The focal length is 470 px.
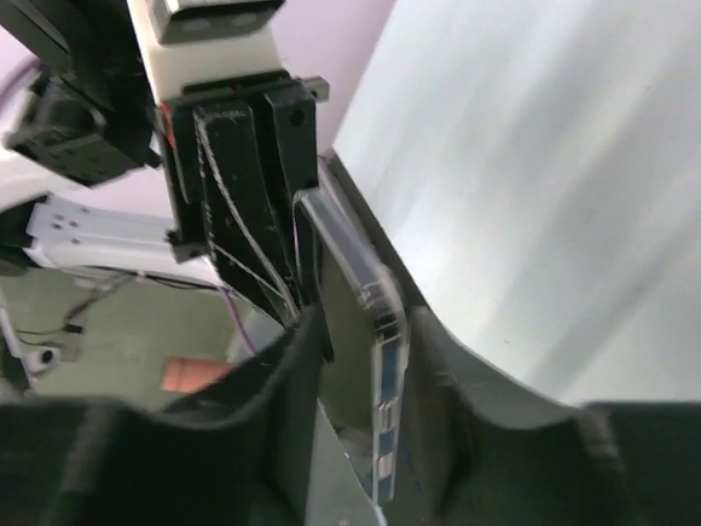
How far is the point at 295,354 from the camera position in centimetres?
10.1

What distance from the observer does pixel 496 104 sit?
412 millimetres

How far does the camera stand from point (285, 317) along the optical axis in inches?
9.38

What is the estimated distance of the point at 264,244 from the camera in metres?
0.218

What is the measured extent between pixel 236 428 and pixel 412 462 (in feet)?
1.273

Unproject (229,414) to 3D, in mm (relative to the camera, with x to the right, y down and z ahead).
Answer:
(-17, 22, 68)

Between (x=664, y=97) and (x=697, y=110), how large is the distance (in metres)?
0.025

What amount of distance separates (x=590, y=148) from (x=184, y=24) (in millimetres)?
261

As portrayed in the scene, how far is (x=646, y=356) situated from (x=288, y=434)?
0.792 feet

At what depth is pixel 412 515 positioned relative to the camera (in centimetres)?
38.3

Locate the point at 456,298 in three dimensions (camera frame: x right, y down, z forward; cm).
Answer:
(9.1, 3.0, 40.4)

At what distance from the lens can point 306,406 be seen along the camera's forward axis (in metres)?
0.094

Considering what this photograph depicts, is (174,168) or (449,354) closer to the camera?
(449,354)

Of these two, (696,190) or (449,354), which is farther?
(696,190)

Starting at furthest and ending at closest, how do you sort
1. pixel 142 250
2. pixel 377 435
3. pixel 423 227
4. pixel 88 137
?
pixel 142 250 > pixel 423 227 > pixel 88 137 > pixel 377 435

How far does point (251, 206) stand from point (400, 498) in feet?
1.007

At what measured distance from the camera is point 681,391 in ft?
0.747

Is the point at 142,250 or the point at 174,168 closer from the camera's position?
the point at 174,168

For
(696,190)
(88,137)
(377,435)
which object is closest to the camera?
(377,435)

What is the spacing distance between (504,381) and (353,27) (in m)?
0.729

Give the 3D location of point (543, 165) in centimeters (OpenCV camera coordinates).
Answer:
(14.4, -7.3, 34.6)

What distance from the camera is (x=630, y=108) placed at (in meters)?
0.288

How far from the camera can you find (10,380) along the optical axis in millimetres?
699
